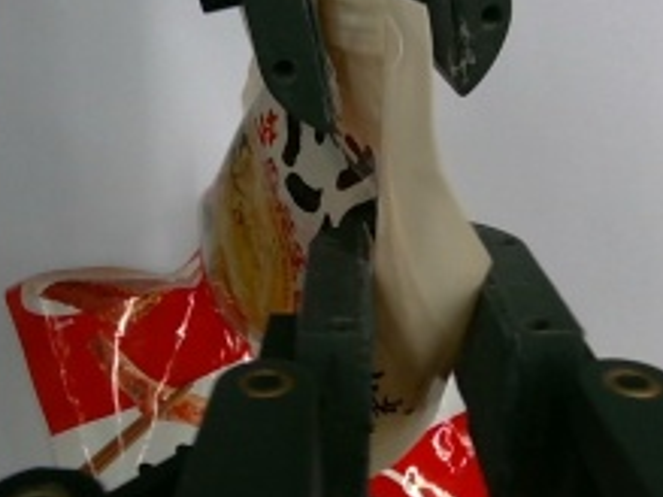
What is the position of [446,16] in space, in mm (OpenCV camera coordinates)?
(16, -33, 91)

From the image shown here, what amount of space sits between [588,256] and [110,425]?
0.225 meters

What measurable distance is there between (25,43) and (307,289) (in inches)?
10.03

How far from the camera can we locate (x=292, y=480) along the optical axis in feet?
0.188

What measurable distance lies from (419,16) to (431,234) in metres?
0.029

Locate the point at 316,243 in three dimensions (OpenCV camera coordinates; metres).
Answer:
(-0.002, -0.001, 0.098)

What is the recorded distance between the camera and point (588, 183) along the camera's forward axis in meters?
0.324

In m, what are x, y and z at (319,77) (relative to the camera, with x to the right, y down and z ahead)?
(-0.002, -0.023, 0.088)

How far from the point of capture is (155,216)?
0.911 ft

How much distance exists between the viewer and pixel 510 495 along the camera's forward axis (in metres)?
0.079

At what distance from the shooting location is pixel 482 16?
92 millimetres

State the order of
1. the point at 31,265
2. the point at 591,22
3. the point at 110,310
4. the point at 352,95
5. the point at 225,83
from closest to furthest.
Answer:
the point at 352,95 < the point at 110,310 < the point at 31,265 < the point at 225,83 < the point at 591,22

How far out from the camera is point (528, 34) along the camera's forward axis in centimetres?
33.9

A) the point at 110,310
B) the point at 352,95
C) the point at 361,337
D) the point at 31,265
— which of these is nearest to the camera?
the point at 361,337

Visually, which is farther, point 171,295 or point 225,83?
point 225,83

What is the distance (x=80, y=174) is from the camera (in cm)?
27.6

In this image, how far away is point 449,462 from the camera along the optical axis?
0.272m

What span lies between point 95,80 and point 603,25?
26.4 cm

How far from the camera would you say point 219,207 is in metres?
0.166

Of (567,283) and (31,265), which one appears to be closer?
(31,265)

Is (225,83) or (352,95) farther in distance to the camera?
(225,83)
